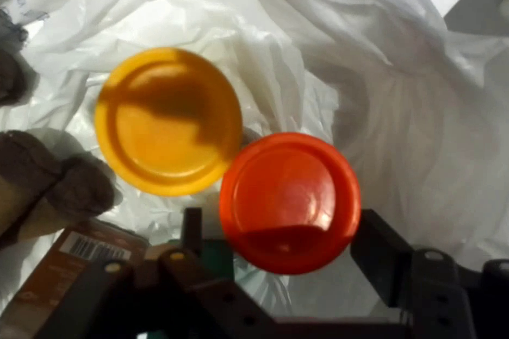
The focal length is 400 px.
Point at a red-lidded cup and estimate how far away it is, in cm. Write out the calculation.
Pixel: (289, 195)
Edge pixels: (289, 132), (289, 275)
Span in the image = 275 − 132 = 143 px
True span ≈ 5.1 cm
Distance from the camera = focal length × true span / span in the image = 400 × 5.1 / 143 = 14.3 cm
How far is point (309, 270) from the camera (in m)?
0.14
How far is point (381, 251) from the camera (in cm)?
14.0
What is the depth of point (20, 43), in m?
0.17
